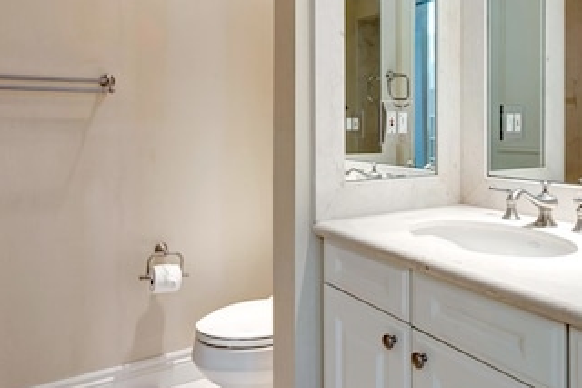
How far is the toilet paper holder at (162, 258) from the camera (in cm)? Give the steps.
Edge pixels: (139, 276), (187, 276)
Actual size ≈ 21.4 cm
Size in pixels = 187 − 139 = 48 px
Focal length ≈ 490 px
Distance from the camera = focal length × actual size / size in pixels = 490 × 21.4 / 48 = 218.5 cm
